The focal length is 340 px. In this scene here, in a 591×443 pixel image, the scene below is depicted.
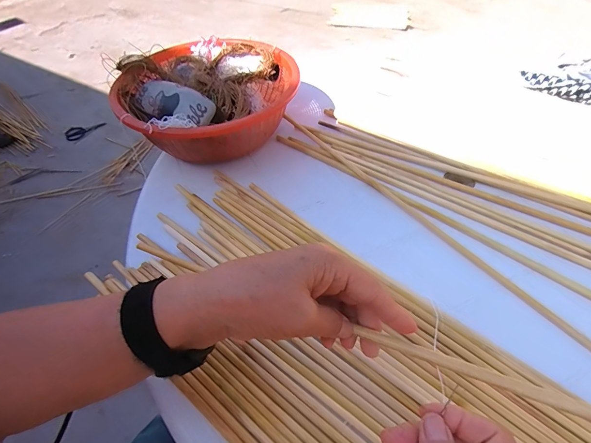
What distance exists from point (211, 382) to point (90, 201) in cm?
140.0

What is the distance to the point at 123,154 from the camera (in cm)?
157.2

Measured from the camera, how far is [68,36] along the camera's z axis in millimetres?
2089

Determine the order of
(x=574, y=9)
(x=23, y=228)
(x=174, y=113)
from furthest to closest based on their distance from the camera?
(x=574, y=9)
(x=23, y=228)
(x=174, y=113)

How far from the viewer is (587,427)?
29.1 cm

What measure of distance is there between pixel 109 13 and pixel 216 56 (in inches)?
88.98

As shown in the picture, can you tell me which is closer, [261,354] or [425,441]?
[425,441]

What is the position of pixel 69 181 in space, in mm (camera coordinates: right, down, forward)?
(-1025, -181, 1539)

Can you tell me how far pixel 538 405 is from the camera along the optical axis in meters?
0.299

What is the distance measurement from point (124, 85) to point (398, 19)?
2042mm

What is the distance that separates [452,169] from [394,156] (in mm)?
83

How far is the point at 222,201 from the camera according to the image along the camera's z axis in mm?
453

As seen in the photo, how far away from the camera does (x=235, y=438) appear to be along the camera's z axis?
0.293m

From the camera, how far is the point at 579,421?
291mm

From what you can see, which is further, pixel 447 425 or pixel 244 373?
pixel 244 373

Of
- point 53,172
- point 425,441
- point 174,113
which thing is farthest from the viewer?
point 53,172

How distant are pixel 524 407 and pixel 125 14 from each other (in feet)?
9.064

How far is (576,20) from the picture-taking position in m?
1.945

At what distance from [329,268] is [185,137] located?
0.291 m

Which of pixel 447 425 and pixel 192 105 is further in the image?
pixel 192 105

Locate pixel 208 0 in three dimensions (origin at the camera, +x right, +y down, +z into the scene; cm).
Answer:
(-54.1, -137.5, 211.3)

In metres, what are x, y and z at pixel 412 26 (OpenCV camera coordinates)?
(0.694, -1.156, 2.017)

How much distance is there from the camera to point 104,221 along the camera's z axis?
4.825 feet
